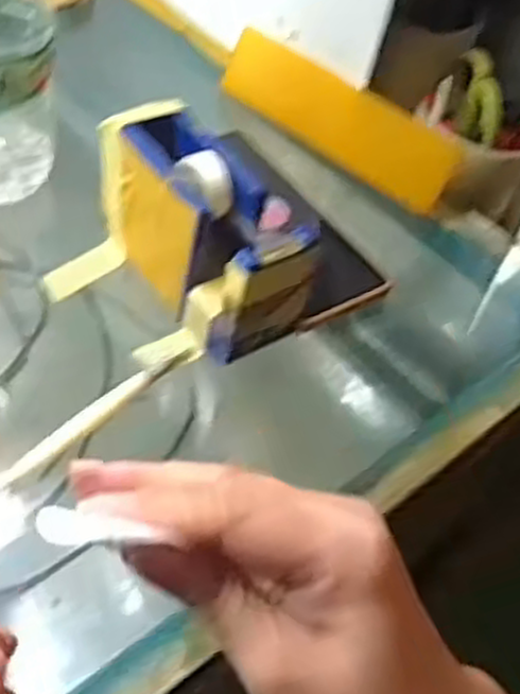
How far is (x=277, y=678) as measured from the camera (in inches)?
9.93

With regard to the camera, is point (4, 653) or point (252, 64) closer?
point (4, 653)

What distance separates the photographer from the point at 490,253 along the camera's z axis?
0.57 metres

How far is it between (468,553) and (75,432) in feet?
3.07

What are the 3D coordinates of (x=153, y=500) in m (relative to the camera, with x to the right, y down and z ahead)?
(-0.033, 0.046, 0.256)

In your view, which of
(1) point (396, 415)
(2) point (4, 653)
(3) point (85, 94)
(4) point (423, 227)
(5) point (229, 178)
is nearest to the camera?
(2) point (4, 653)

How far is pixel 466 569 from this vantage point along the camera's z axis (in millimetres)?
1237

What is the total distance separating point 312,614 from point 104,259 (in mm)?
275

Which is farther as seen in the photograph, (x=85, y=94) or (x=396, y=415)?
(x=85, y=94)

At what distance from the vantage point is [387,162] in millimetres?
580

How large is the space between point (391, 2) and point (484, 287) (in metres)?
0.20

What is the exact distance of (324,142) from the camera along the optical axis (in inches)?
23.58

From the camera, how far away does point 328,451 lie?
839 millimetres

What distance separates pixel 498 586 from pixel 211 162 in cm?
97.7

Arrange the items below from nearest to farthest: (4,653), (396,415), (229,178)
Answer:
(4,653) < (229,178) < (396,415)

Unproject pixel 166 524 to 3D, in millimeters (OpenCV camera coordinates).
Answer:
(-28, 51, 248)

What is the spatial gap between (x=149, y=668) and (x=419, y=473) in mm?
155

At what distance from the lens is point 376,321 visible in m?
0.71

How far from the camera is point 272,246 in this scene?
403 mm

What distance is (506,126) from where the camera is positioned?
57.8 centimetres

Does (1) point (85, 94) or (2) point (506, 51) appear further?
(1) point (85, 94)

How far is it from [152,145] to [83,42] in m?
0.43

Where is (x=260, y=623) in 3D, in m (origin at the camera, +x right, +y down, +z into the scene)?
(-0.001, 0.081, 0.257)
